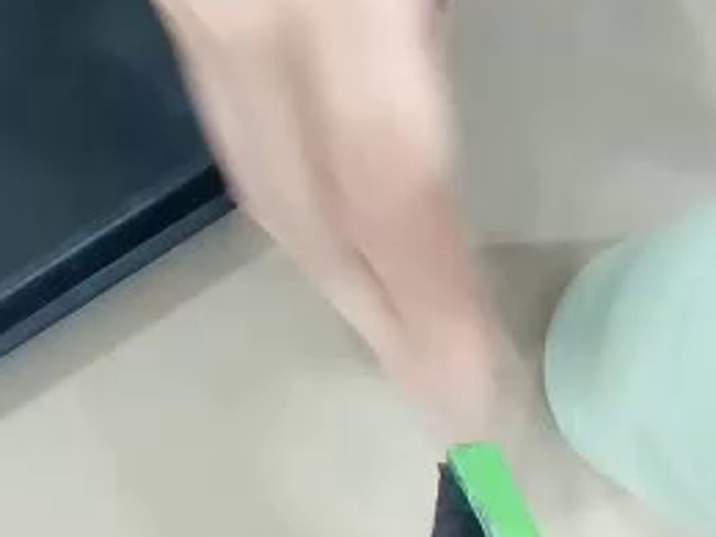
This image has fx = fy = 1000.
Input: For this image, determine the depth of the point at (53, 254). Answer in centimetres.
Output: 24.7 centimetres
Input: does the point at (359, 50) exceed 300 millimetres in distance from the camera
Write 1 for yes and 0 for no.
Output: 0
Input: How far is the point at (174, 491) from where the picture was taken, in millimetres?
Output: 248 millimetres
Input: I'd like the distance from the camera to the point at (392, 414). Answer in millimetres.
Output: 255 millimetres
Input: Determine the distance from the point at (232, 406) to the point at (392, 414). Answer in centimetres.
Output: 4.1 centimetres
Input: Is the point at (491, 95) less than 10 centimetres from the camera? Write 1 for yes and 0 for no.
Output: 0
